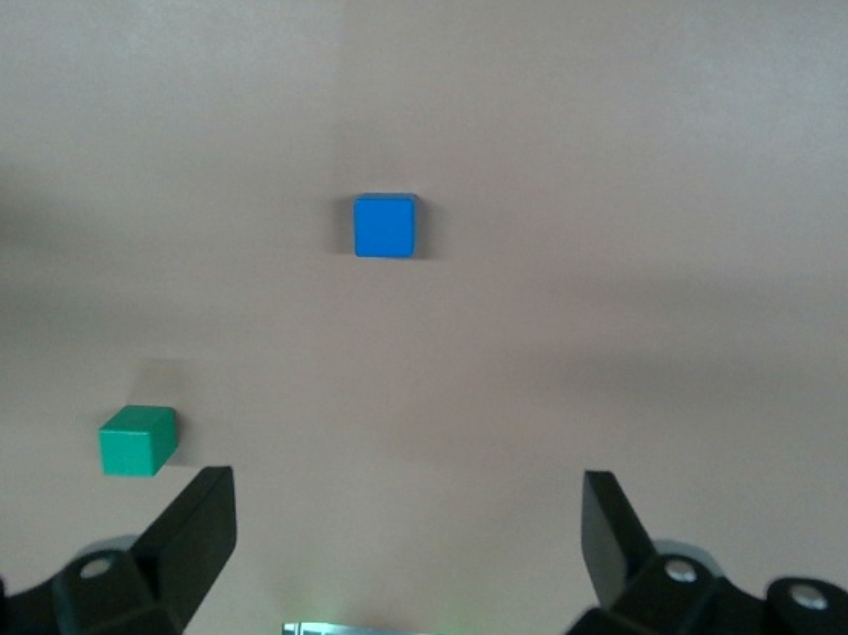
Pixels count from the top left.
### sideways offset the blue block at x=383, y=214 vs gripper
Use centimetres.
Close to 4.5 cm to the left.

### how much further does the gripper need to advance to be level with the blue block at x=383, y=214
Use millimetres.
345 mm more.

